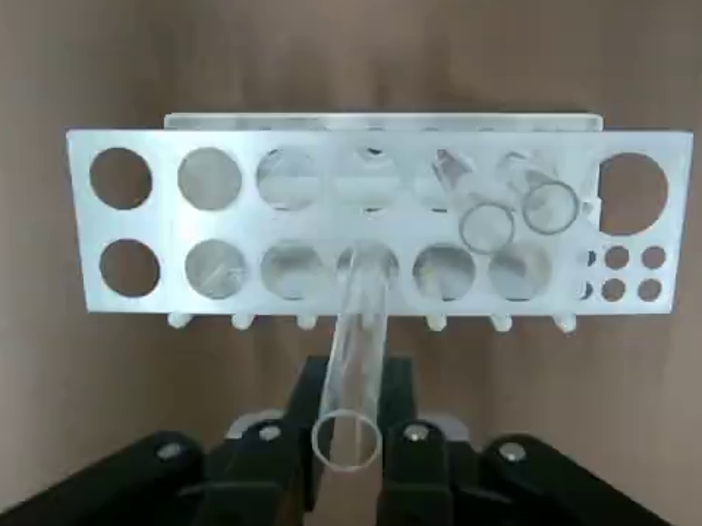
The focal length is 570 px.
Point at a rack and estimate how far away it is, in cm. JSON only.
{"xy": [141, 220], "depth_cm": 20.6}
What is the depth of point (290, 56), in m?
0.287
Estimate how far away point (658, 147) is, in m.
0.199
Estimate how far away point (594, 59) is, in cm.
28.6
